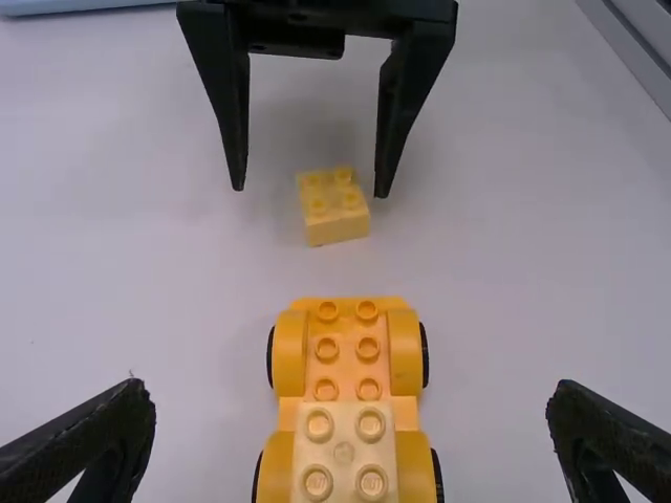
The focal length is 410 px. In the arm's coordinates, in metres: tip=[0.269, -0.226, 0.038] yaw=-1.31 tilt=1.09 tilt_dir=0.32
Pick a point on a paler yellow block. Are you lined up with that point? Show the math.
Paler yellow block: pixel (344, 452)
Spot straight below the gripper: (360, 439)
Offset right in the picture ≈ -0.005 m
Offset up in the picture ≈ -0.004 m
Picture right, in the arm's axes = (cos(yaw), sin(yaw)) = (cos(-1.31), sin(-1.31)) = (0.258, -0.966)
Picture up, in the arm's axes = (-sin(yaw), cos(yaw)) = (0.966, 0.258)
Move = offset right × picture right + offset up × picture up = -0.005 × (0.258, -0.966) + (-0.004) × (0.966, 0.258) = (-0.005, 0.004) m
New position = tip + move = (0.269, -0.226) + (-0.005, 0.004) = (0.264, -0.222) m
Distance to move = √((-0.005)² + 0.004²) = 0.006 m
Lined up (within 0.02 m)? 0.006 < 0.02, so yes
